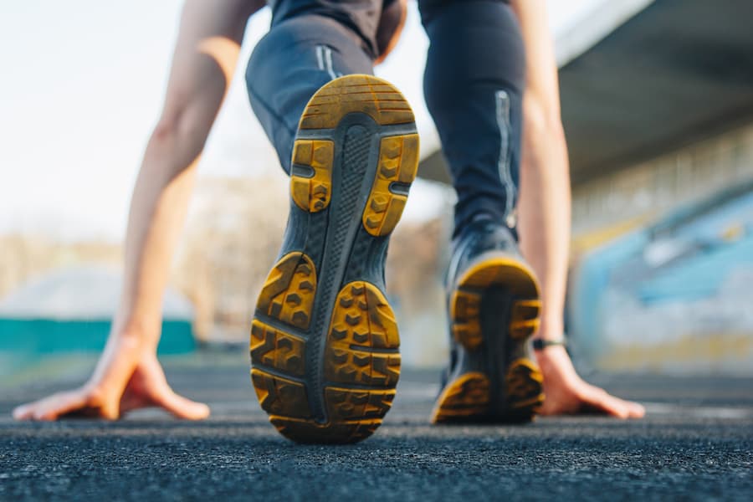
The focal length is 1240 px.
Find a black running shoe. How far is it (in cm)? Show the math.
Pixel: (336, 268)
Endpoints: (311, 442), (364, 75)
Size in the image = sqrt((364 - 311)^2 + (442 - 75)^2) = 371 px
Real size: about 27.5 cm
Depth = focal length * real size / size in the image = 1240 * 27.5 / 371 = 91.9 cm
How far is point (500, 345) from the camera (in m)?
1.091
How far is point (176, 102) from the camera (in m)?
1.345
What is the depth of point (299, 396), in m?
0.916
